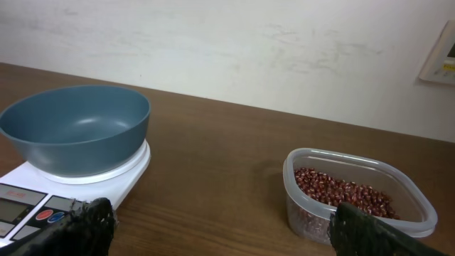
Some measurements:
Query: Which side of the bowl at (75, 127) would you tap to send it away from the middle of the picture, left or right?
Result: right
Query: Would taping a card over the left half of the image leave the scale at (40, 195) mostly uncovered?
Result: no
